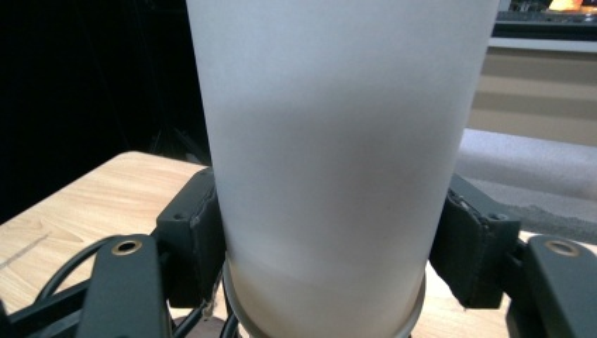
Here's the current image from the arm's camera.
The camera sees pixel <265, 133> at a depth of 2.1 inches.
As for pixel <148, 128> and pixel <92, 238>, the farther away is pixel <148, 128>.
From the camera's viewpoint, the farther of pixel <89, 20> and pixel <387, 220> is pixel <89, 20>.
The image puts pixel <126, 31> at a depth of 48.2 inches.
